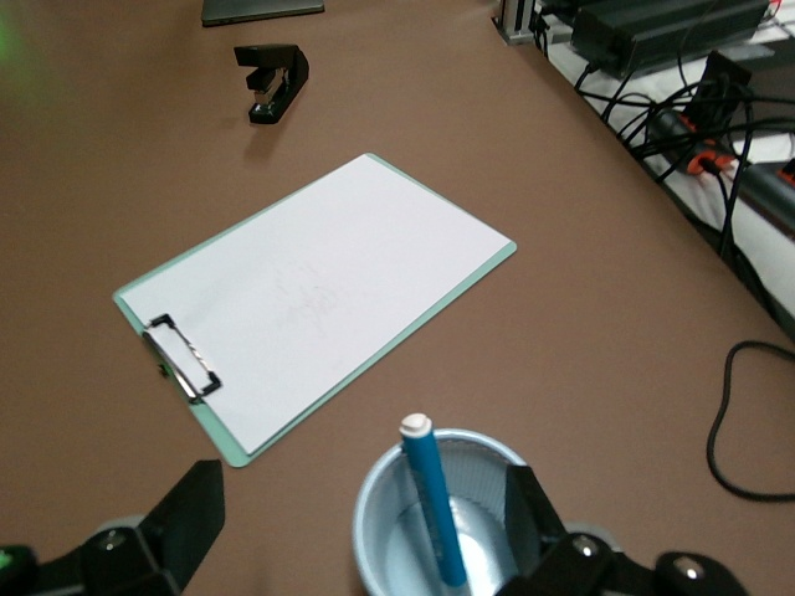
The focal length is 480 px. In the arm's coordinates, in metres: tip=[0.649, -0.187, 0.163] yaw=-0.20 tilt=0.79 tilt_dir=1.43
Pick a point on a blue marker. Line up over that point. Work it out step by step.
Blue marker: pixel (434, 517)
Where the gripper would land: (398, 558)
Offset right in the image ≈ 0.022 m
Offset up in the image ≈ 0.008 m
Image right, in the arm's axes = (cos(yaw), sin(yaw)) = (cos(-0.20), sin(-0.20)) = (0.980, -0.199)
Image up, in the arm's axes = (-sin(yaw), cos(yaw)) = (0.199, 0.980)
Move = offset right * image right + offset up * image up = 0.022 * (0.980, -0.199) + 0.008 * (0.199, 0.980) = (0.023, 0.003) m
New position = tip + move = (0.649, -0.187) + (0.023, 0.003) = (0.672, -0.184) m
Length of the move = sqrt(0.023^2 + 0.003^2) = 0.023 m
Lined up before the move (within 0.02 m)? 0.023 >= 0.02, so no
